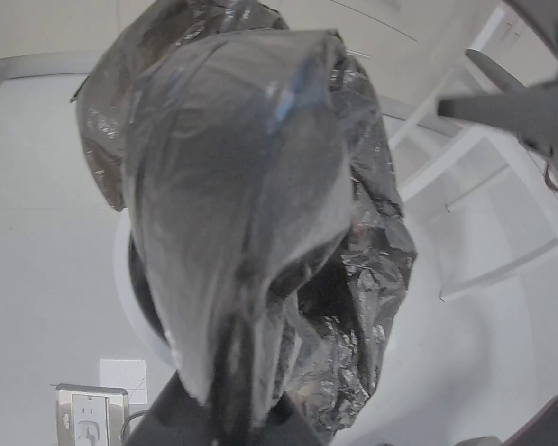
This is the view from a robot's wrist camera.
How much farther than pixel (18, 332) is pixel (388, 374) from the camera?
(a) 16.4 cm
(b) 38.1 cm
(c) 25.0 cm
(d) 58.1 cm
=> c
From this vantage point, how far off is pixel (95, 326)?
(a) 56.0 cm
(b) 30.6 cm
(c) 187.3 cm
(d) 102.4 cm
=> b
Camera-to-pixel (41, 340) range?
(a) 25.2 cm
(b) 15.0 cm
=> a
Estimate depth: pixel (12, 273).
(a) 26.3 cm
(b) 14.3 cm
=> a
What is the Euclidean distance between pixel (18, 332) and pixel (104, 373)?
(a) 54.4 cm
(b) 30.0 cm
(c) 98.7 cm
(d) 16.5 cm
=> d
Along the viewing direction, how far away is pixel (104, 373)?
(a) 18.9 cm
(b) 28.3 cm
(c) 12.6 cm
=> b
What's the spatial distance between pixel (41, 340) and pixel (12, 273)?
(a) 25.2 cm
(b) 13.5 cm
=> b
